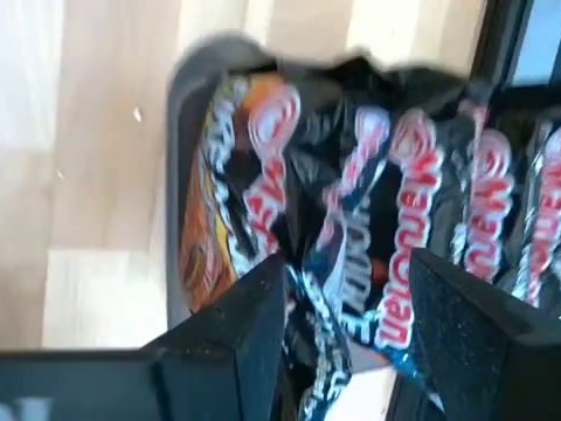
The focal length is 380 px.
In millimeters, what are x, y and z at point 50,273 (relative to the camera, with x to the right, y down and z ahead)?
(-114, 31, 196)

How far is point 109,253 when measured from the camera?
20.4 cm

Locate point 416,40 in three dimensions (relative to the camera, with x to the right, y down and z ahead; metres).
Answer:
(0.086, -0.107, 0.235)

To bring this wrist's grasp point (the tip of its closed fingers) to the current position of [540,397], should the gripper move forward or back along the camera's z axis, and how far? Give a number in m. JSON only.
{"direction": "back", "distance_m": 0.056}

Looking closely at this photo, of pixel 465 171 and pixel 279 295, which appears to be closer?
pixel 279 295

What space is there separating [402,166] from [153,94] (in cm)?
12.8

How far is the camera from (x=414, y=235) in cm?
13.9

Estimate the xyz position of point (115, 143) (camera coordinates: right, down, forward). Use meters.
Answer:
(-0.081, -0.033, 0.193)

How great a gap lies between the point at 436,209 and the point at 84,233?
167 mm

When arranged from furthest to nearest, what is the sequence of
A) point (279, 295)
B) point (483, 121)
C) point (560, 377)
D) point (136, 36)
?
point (136, 36), point (483, 121), point (279, 295), point (560, 377)

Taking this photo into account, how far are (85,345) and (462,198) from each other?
202 millimetres

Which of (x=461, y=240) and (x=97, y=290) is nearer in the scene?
(x=461, y=240)

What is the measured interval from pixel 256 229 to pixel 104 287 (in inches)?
4.85

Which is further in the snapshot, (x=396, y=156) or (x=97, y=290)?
(x=97, y=290)

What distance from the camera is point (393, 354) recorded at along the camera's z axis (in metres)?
0.141

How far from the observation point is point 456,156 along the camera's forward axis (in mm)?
138

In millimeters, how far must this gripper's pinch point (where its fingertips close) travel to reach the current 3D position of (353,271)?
31

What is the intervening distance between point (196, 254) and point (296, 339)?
4.7cm

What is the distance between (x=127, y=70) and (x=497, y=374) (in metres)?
0.191

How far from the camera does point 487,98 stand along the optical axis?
0.473ft

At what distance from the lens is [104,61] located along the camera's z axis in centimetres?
18.3

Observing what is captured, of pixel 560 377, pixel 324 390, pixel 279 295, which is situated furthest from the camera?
pixel 324 390

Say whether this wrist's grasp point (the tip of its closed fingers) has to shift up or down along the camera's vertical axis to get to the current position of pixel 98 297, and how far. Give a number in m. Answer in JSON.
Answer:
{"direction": "down", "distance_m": 0.028}

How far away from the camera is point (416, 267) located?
0.314 feet

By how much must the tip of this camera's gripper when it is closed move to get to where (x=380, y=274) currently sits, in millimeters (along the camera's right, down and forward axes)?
(20, 5, 31)

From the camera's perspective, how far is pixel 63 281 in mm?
199

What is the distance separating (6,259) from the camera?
0.189m
